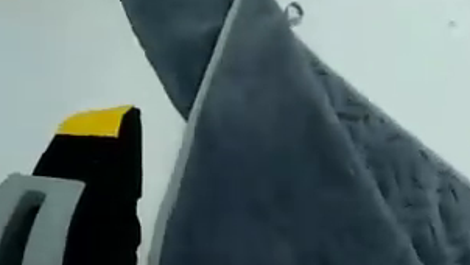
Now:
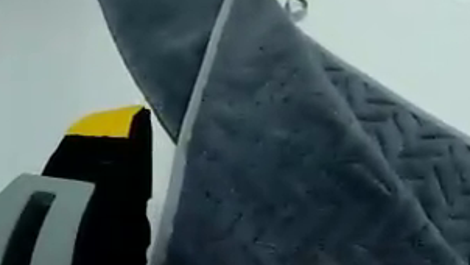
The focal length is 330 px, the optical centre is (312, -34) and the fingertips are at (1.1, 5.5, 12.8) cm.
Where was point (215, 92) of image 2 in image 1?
[223, 81]
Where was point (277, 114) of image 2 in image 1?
[274, 107]
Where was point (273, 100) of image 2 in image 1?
[271, 94]
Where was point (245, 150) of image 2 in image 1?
[244, 134]
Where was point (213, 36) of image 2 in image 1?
[223, 32]
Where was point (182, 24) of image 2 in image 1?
[194, 13]
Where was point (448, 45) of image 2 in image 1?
[424, 68]
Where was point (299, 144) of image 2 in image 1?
[292, 144]
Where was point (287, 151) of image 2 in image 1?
[281, 149]
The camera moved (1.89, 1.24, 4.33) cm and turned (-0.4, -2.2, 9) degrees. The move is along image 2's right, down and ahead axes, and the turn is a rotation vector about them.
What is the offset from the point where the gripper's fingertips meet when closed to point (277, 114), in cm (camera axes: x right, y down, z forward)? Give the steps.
Match in image 1: (274, 107)
Lens distortion: large, but it mostly cancels out here
Corrected for the turn = (274, 107) rotated by (0.4, 2.2, -9) degrees = (309, 107)
Shift in x = 309 − 277 = 32 px
Pixels from centre = 309 − 312 = -3 px
Depth = (focal length × move right − pixels from centre × move ahead) / shift = (330 × 1.89 − (-3) × 4.33) / 32 = (623.7 − (-12.99)) / 32 = 636.69 / 32 = 19.9 cm
Right of the camera ≈ -2.3 cm
Down from the camera ≈ 9.7 cm
Offset = (right, down, depth) − fingertips = (-2.3, 9.7, 19.9) − (1.1, 5.5, 12.8) = (-3.4, 4.2, 7.1) cm
Between the fingers? no
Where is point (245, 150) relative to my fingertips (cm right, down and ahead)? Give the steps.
Match in image 1: (244, 134)
Lens distortion: too large to triangulate
Depth ≈ 16.8 cm
Right of the camera ≈ -3.9 cm
Down from the camera ≈ 10.7 cm
Offset = (right, down, depth) − fingertips = (-3.9, 10.7, 16.8) − (1.1, 5.5, 12.8) = (-5.0, 5.2, 4.0) cm
Between the fingers? no
